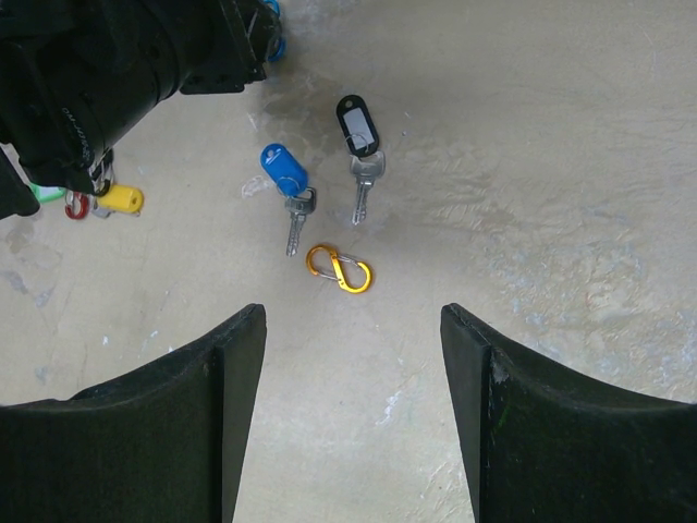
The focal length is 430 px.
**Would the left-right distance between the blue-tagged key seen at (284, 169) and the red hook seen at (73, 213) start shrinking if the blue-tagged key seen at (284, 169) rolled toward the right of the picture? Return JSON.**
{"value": "no"}

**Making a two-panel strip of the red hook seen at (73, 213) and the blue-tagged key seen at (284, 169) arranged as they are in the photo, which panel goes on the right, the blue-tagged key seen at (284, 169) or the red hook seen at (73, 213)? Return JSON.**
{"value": "the blue-tagged key"}

